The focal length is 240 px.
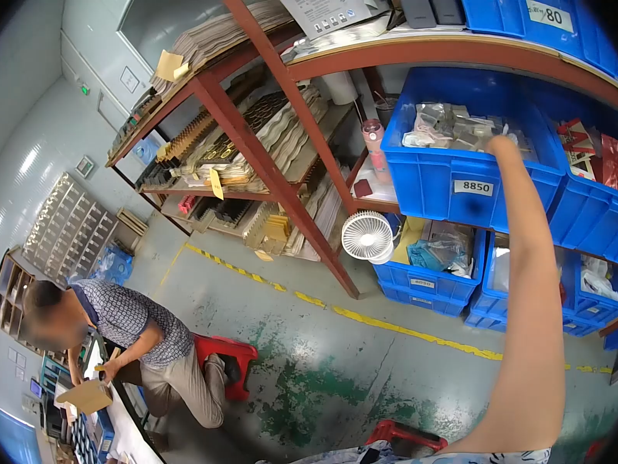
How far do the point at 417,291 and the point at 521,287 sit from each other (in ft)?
2.492

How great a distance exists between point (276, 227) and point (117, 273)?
3.254m

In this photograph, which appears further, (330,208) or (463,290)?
(330,208)

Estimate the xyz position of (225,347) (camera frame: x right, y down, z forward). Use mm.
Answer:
(-459, 632, 1135)

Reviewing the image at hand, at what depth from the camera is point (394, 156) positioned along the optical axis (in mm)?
460

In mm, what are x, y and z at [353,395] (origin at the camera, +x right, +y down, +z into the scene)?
(216, 771, 912)

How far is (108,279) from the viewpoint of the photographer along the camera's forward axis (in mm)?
2437

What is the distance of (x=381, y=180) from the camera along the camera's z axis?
0.707 meters

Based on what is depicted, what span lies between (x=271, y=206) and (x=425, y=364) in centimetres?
97.0

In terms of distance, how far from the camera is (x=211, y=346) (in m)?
1.068

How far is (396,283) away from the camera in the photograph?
904 mm

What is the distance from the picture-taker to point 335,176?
672 mm

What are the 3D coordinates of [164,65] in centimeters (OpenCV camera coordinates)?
(-31.4, -37.0, 35.2)

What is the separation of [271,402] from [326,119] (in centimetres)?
137.3

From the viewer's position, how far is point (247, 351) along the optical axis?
121.7cm

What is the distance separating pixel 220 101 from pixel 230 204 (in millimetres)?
948

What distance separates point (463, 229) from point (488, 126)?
46.7 centimetres

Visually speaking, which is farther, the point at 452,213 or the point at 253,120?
the point at 253,120

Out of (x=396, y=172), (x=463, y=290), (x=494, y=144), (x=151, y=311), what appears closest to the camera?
(x=494, y=144)

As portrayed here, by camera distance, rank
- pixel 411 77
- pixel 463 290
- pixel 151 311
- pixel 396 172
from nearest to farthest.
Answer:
pixel 396 172
pixel 411 77
pixel 463 290
pixel 151 311

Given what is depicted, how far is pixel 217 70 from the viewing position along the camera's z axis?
0.394m

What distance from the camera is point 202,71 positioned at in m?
0.367

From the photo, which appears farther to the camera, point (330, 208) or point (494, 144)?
point (330, 208)
